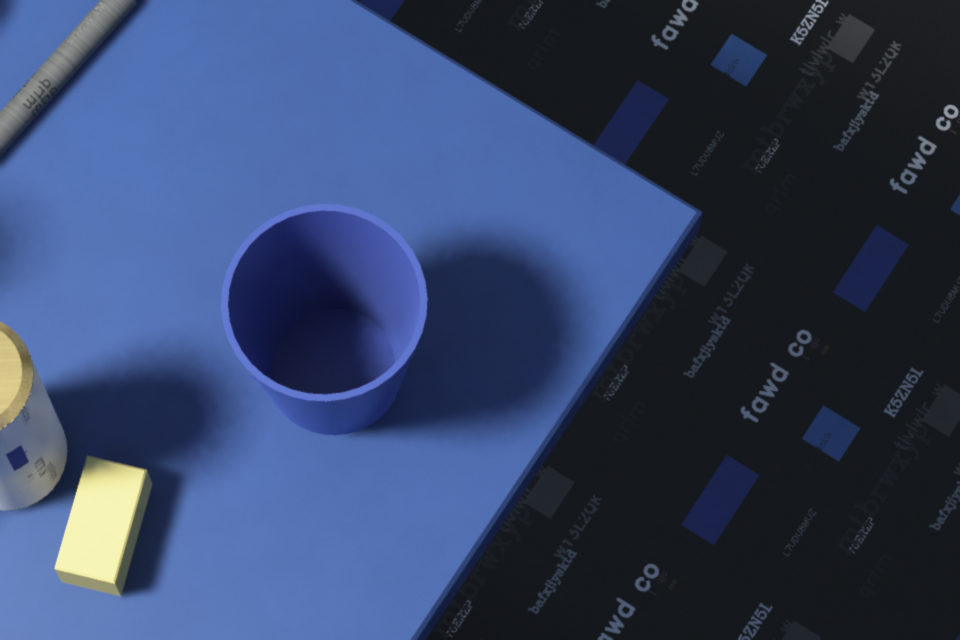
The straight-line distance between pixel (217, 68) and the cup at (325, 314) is 13 centimeters.
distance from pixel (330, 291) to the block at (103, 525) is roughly 15 centimeters
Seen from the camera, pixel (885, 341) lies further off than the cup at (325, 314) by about 80 centimeters.
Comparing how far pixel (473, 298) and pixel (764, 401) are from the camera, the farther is pixel (764, 401).
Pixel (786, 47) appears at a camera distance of 248 centimeters.
